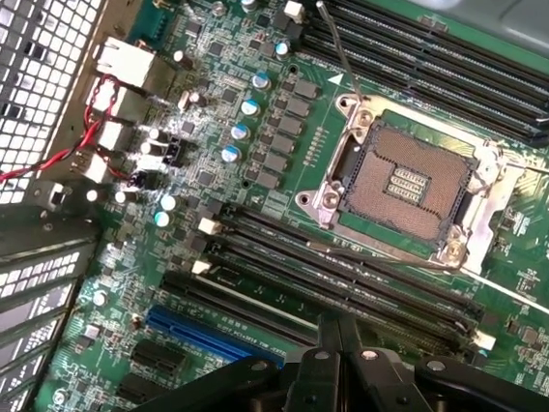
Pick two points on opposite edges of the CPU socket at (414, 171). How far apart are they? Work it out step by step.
Real size ≈ 7.8 cm
Edges: (380, 253), (437, 119)
Size in the image = √((437 - 380)² + (253 - 119)²) = 146 px
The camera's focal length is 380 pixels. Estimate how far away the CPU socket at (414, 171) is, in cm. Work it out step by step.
Depth = focal length · real size / size in the image = 380 · 7.8 / 146 = 20.3 cm
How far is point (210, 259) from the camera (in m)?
0.198
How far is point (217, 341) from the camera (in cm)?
19.6
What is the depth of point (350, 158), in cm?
20.3
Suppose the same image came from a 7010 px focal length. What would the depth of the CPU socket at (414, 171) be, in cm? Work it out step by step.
Depth = focal length · real size / size in the image = 7010 · 7.8 / 146 = 374.5 cm
